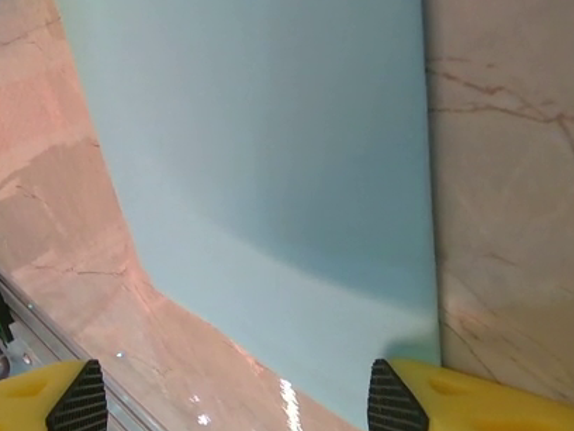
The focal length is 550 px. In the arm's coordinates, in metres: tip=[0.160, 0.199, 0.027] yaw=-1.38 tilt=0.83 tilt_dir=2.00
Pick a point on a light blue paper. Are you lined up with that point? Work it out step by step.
Light blue paper: pixel (249, 78)
Spot straight below the gripper: (320, 316)
Gap right in the image ≈ -0.019 m
Gap up in the image ≈ 0.043 m
Image right, in the arm's axes = (cos(yaw), sin(yaw)) = (cos(-1.38), sin(-1.38)) = (0.190, -0.982)
Image up, in the arm's axes = (-sin(yaw), cos(yaw)) = (0.982, 0.190)
Move = gap right × image right + gap up × image up = -0.019 × (0.190, -0.982) + 0.043 × (0.982, 0.190) = (0.039, 0.027) m
Target = tip + move = (0.160, 0.199) + (0.039, 0.027) = (0.199, 0.226) m
Length of the move = √(0.039² + 0.027²) = 0.047 m
Lined up (within 0.02 m)? 0.047 ≥ 0.02, so no
